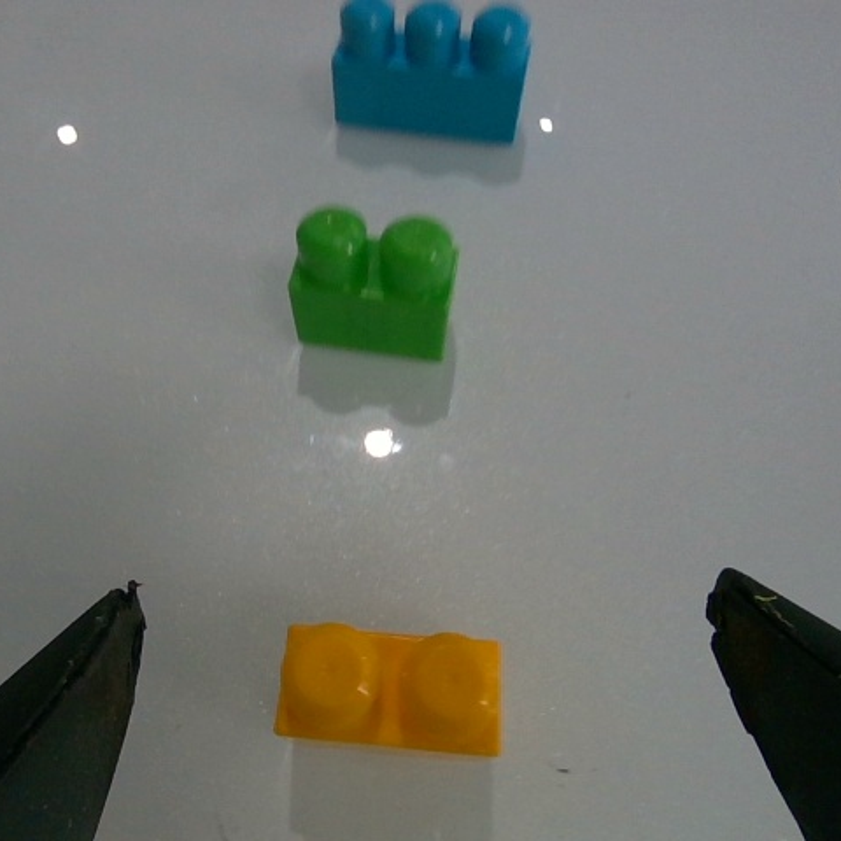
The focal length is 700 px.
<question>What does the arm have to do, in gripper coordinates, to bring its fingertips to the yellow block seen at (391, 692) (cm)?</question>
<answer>right 0.4; down 8.8; forward 5.2</answer>
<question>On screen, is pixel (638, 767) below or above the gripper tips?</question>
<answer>below</answer>
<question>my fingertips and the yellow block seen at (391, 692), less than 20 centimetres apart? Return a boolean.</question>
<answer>true</answer>
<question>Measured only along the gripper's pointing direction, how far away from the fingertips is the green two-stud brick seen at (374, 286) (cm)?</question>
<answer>18.6</answer>
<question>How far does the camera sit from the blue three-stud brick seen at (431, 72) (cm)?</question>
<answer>33.8</answer>
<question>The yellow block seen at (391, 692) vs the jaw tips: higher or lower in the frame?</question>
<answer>lower</answer>
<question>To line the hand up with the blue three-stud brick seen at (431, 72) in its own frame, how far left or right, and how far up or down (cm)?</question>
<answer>right 3.5; up 5.1</answer>
